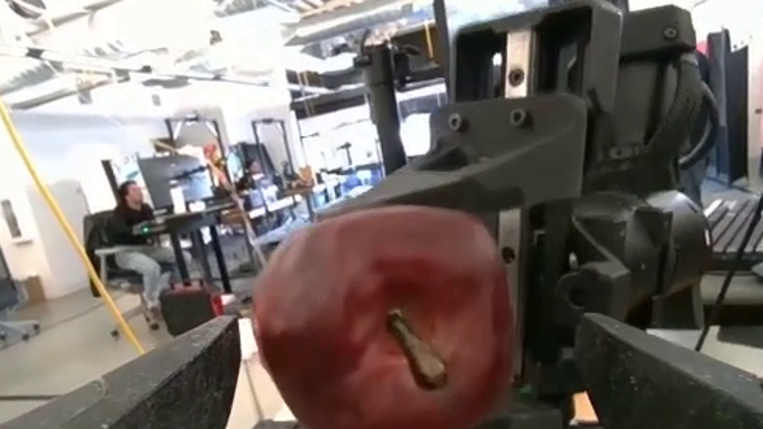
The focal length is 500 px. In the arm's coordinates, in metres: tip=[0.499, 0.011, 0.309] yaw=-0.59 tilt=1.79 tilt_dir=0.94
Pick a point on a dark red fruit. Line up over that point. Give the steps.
Dark red fruit: pixel (385, 335)
Where the gripper would land: (411, 346)
Error right in the picture: about -0.005 m
Error up in the picture: about -0.009 m (measured in the arm's xy plane; from this camera angle, the point appears above the landing spot)
Picture right, in the arm's axes = (cos(yaw), sin(yaw)) = (cos(-0.59), sin(-0.59)) = (0.831, -0.556)
Picture up, in the arm's axes = (-sin(yaw), cos(yaw)) = (0.556, 0.831)
Move = error right * picture right + error up * picture up = -0.005 * (0.831, -0.556) + (-0.009) * (0.556, 0.831) = (-0.009, -0.005) m
Target = tip + move = (0.499, 0.011) + (-0.009, -0.005) = (0.490, 0.006) m
Length of the move = sqrt((-0.009)^2 + (-0.005)^2) = 0.010 m
Lined up before the move (within 0.02 m)? 0.010 < 0.02, so yes
